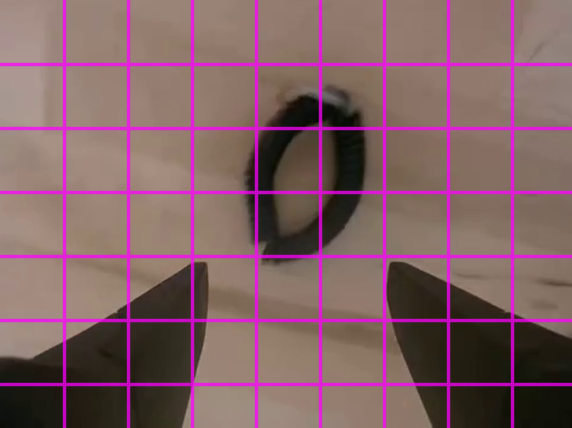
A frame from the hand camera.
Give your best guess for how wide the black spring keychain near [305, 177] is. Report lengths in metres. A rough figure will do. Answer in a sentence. The black spring keychain near [305, 177] is approximately 0.05 m in width.
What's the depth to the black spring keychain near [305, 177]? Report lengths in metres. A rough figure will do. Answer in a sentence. As far as I can tell, the black spring keychain near [305, 177] is 0.16 m from the camera.
